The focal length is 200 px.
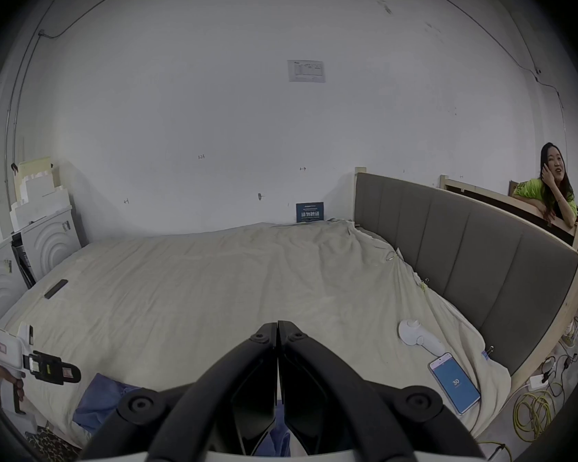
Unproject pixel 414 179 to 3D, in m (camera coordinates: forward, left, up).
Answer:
(1.260, -0.946, 0.394)

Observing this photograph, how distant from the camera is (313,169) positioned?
3.866ft

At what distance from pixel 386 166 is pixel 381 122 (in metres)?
0.313

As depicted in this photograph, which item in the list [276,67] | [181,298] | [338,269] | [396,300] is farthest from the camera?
[276,67]

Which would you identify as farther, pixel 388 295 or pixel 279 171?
pixel 279 171

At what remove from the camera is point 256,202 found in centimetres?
120.8

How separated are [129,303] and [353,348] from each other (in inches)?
27.35

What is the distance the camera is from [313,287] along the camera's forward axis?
0.583 m

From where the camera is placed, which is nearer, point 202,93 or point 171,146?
point 202,93

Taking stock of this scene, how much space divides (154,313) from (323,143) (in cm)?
120.5

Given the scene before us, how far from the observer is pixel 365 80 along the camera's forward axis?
99.5 cm

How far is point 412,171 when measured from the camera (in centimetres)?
123.9

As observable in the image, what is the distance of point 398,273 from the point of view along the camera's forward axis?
1.911 ft

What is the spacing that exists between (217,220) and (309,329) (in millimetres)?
982

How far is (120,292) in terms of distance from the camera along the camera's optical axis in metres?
0.531

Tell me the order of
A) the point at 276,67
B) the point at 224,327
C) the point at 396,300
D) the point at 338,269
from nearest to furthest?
the point at 224,327
the point at 396,300
the point at 338,269
the point at 276,67

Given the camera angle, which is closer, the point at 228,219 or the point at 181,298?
the point at 181,298

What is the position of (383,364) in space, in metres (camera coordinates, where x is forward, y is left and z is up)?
(0.321, -0.205, -0.280)

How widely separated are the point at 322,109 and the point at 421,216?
88.0cm

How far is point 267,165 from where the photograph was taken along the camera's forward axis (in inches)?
44.93

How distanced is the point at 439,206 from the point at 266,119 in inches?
39.48

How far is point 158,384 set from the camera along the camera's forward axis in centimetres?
26.8

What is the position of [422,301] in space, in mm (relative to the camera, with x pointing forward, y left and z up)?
(457, -387, -197)
